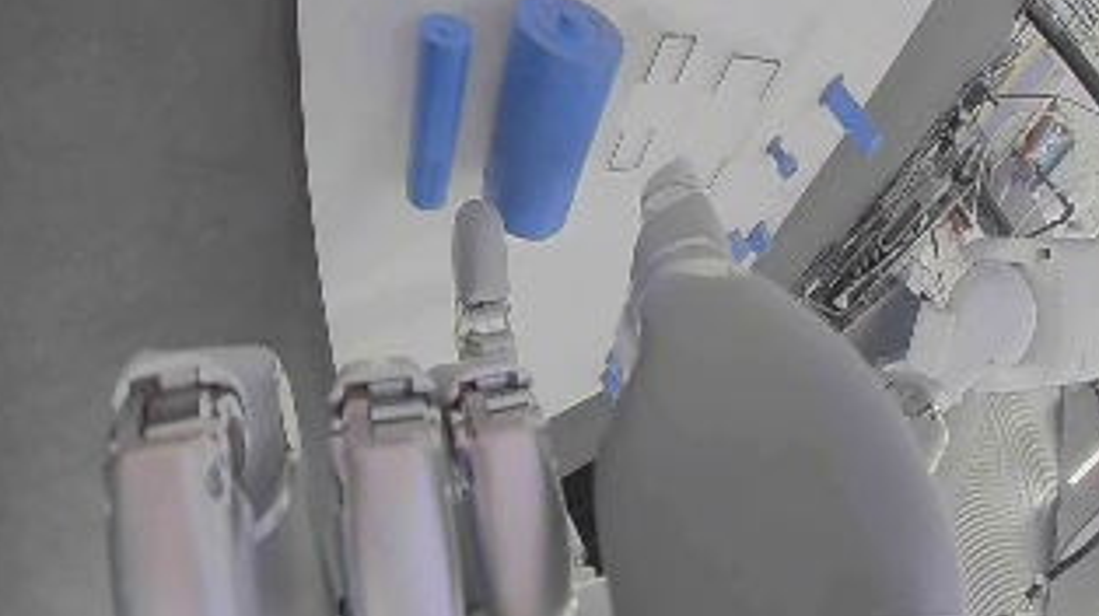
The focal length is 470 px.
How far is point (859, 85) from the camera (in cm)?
29.6
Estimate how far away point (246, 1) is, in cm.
8.8
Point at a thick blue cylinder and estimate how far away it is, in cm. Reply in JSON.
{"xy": [547, 106], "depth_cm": 12.2}
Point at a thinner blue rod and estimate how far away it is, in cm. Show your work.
Position in the image: (435, 106)
Edge pixels: (432, 209), (446, 17)
Apparent size = sqrt((446 - 432)^2 + (209 - 17)^2) = 193 px
Real size: about 5.1 cm
Distance from the camera = focal length * real size / apparent size = 470 * 5.1 / 193 = 12.4 cm
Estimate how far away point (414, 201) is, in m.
0.145
